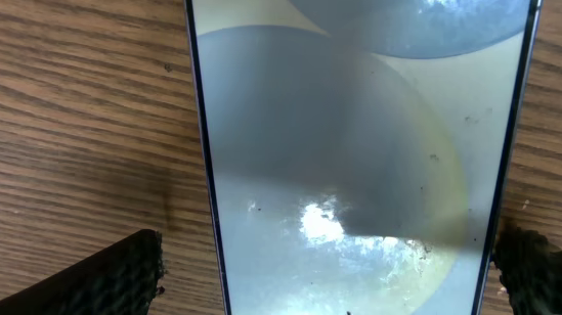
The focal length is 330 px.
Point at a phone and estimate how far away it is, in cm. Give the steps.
Position in the image: (351, 131)
Opposite edges: (201, 130), (514, 130)
Span in the image = 514 - 201 = 313 px
Real span: about 7.9 cm
Depth = focal length * real span / span in the image = 330 * 7.9 / 313 = 8.3 cm
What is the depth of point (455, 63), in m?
0.076
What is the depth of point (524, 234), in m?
0.091
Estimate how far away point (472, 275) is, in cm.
9.6
